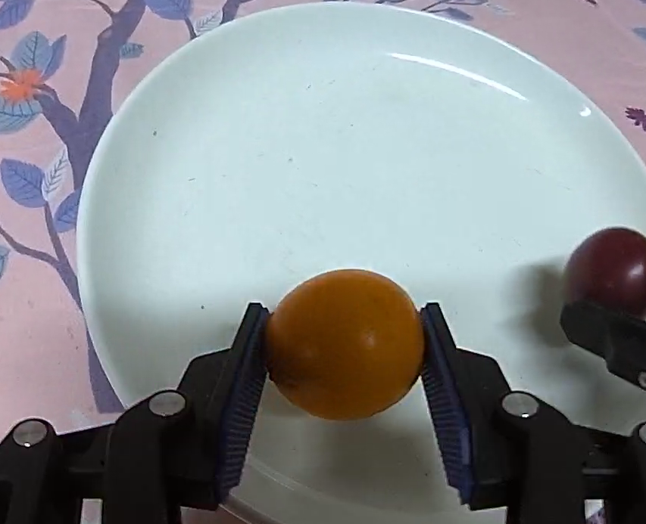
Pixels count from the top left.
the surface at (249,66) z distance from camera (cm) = 20
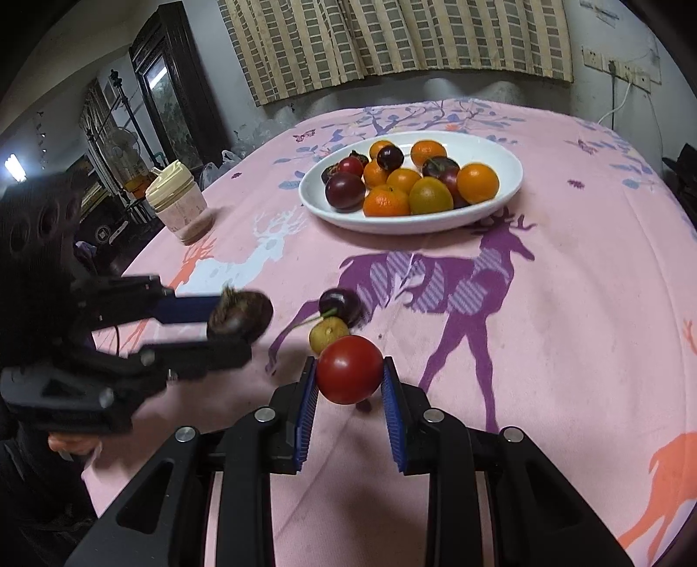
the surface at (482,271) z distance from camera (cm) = 18
